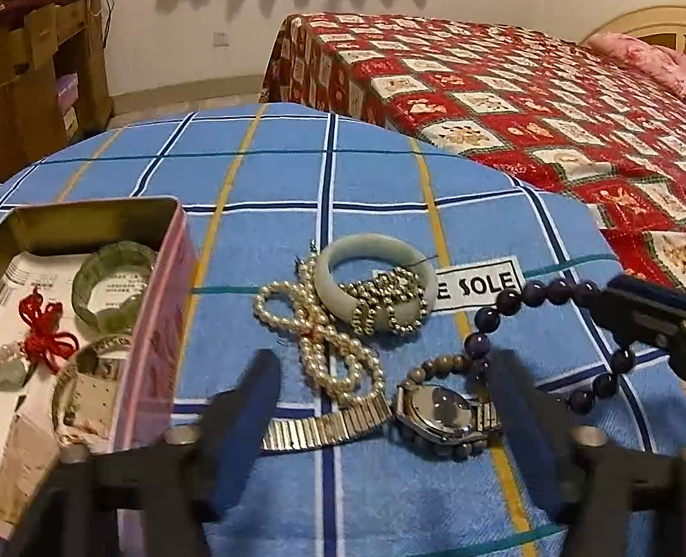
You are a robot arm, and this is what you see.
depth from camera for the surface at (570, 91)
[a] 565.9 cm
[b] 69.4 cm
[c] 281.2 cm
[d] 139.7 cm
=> b
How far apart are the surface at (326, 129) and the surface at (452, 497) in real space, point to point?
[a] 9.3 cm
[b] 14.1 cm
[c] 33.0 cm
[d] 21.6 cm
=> c
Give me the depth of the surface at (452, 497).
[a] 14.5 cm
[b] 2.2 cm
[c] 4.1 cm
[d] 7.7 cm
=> a
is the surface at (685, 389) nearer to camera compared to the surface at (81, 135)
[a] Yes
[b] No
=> a
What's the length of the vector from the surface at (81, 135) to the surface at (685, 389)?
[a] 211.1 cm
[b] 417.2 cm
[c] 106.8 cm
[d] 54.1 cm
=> a
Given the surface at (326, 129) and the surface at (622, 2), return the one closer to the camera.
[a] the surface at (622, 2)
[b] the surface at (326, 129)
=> b
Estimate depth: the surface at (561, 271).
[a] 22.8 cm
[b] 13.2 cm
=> a
